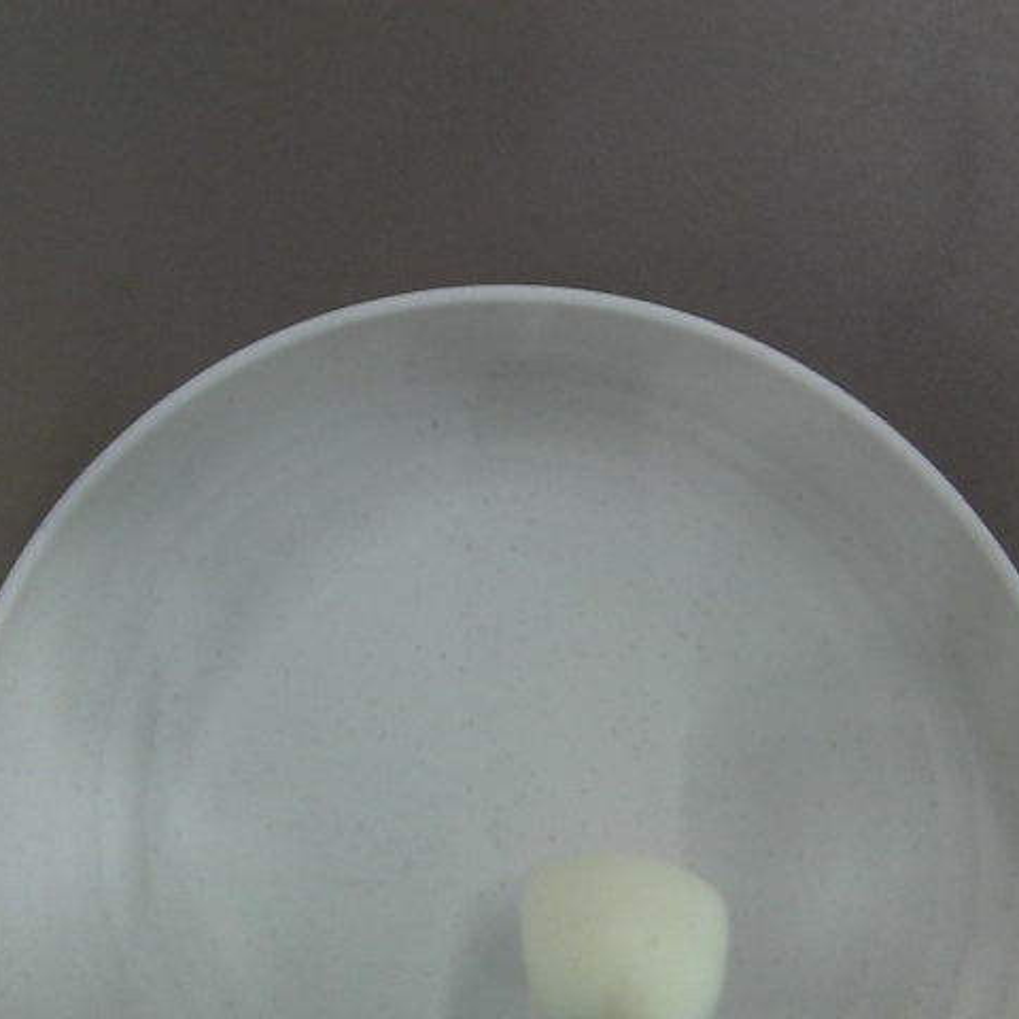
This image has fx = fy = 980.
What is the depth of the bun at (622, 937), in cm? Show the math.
Physical size ≈ 3.8 cm
Edge pixels: (523, 937), (729, 937)
Size in pixels = 729 - 523 = 206 px
Depth = focal length * physical size / size in pixels = 980 * 3.8 / 206 = 18.1 cm
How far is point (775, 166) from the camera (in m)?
0.189
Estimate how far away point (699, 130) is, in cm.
19.1
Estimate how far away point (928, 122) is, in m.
0.187
